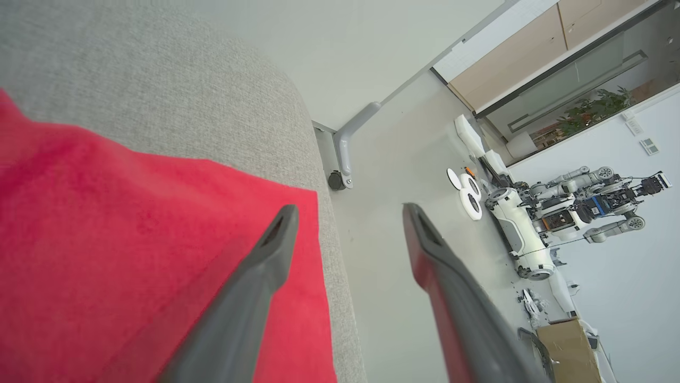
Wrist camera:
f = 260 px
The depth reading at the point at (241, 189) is 14.2 cm.
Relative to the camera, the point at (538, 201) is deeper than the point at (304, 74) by 134.2 cm.
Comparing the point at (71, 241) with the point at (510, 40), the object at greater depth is the point at (510, 40).
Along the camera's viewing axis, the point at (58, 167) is 8.7 cm out.
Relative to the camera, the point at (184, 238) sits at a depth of 10.8 cm.
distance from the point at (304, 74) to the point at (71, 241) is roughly 62.9 cm
